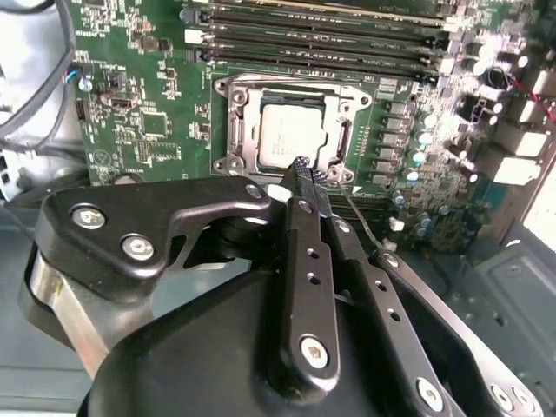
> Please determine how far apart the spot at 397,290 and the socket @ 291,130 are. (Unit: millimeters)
147
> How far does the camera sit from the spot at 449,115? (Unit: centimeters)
23.3
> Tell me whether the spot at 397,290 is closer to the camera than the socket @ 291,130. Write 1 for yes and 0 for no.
1
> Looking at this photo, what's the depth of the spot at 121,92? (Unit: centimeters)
21.7
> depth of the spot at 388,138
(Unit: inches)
9.2
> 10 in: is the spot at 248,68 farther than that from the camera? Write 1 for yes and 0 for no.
0
